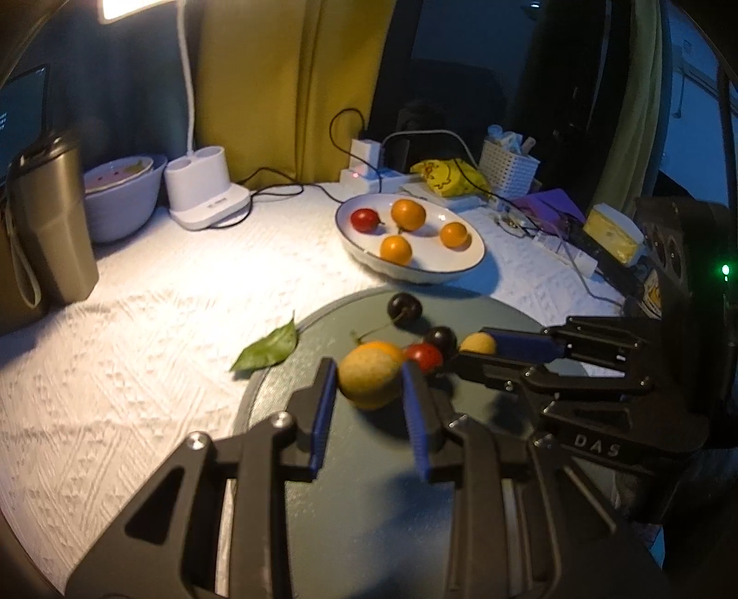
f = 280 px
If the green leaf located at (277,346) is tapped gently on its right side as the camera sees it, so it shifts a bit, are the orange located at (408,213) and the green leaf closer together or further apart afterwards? Further apart.
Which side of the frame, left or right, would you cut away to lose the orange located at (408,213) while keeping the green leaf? Right.
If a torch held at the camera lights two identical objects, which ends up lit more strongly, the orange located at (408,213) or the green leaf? The green leaf.
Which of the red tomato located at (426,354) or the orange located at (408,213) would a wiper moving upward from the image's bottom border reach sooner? The red tomato.
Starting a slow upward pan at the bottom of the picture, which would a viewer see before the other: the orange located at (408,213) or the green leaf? The green leaf.
